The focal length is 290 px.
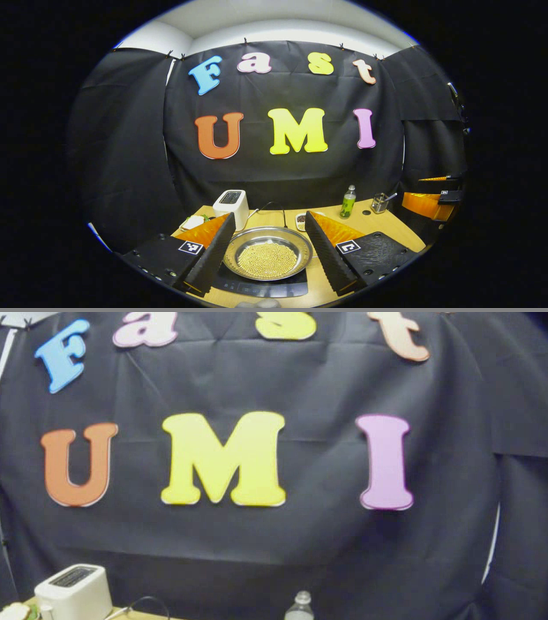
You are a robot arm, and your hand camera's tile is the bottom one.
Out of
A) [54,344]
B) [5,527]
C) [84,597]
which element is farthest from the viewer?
[54,344]

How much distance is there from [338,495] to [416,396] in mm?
469

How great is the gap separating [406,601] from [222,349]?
1098 millimetres

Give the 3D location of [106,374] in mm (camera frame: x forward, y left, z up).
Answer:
(816, 531, 395)

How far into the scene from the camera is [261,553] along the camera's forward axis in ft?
2.556

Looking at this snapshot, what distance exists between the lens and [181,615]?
73.9 cm

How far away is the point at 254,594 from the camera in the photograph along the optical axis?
76.4cm

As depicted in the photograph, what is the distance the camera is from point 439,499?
799mm

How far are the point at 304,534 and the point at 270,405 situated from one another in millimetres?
442

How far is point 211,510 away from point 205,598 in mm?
309

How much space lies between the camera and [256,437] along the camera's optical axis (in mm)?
838

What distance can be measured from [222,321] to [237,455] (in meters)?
0.569

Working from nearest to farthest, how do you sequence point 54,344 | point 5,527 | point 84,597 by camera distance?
point 84,597 < point 5,527 < point 54,344

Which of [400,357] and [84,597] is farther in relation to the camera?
[400,357]

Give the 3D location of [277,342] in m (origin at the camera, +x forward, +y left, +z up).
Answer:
(0.872, -0.039, 0.472)

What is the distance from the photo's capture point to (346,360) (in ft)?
2.807

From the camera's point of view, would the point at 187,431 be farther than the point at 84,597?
Yes

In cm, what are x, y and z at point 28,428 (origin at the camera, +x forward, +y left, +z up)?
(75.3, 86.1, 23.4)

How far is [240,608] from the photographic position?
2.483ft

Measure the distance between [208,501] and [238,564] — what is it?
0.226m

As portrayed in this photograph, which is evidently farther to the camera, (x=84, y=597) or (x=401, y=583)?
(x=401, y=583)

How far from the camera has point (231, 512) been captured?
79.6cm

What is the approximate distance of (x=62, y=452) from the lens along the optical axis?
76.5 centimetres
